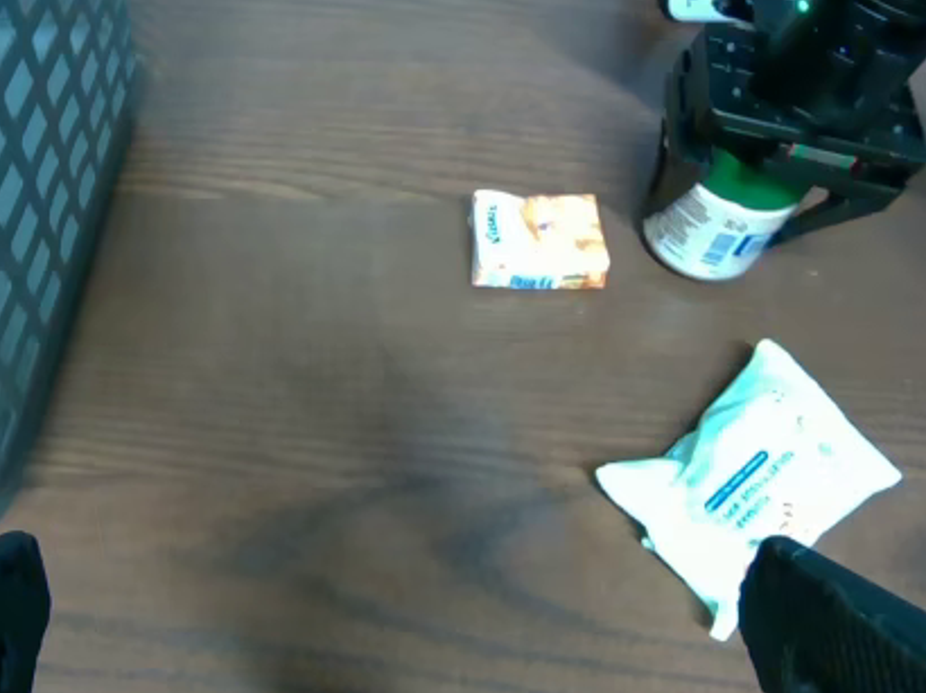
I need to center on the packet at pixel (773, 470). Shift left or right? Return JSON.
=> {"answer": "right"}
